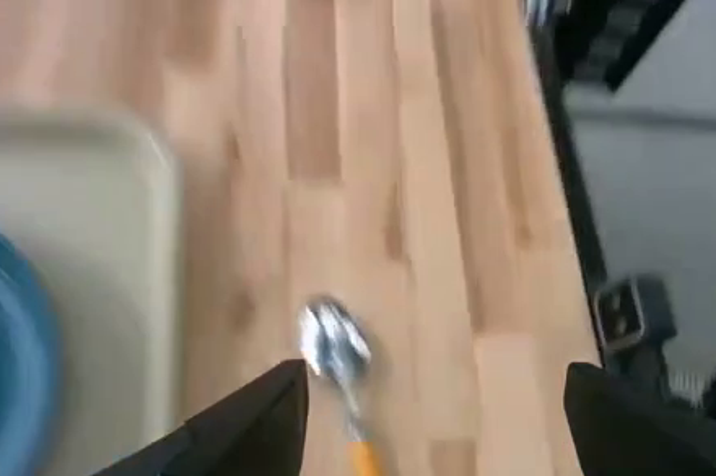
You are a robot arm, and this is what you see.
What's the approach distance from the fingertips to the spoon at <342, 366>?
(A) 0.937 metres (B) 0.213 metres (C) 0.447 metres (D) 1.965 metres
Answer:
B
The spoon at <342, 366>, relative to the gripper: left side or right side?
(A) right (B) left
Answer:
B
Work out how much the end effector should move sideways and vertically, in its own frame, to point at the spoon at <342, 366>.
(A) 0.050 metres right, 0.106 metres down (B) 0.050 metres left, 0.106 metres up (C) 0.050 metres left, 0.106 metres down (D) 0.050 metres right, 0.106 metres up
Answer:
C
